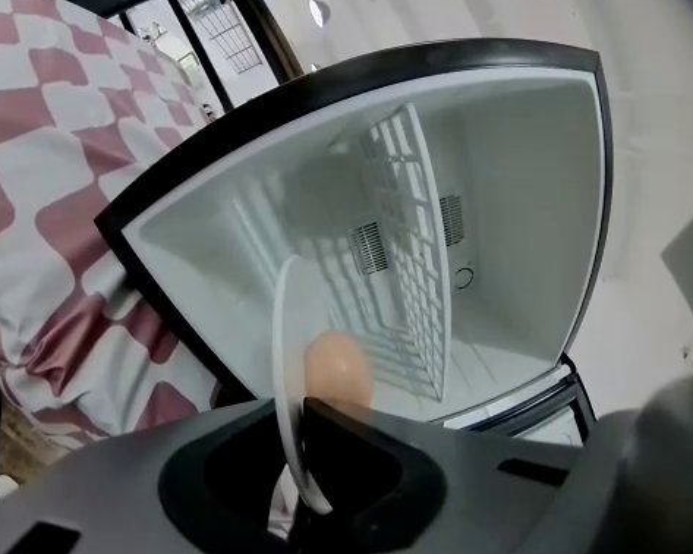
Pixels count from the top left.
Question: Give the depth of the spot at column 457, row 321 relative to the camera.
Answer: ~40.4cm

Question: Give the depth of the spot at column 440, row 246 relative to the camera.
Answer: ~17.0cm

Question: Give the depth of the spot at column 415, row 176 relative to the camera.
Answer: ~16.7cm

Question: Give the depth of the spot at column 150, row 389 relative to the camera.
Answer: ~12.5cm

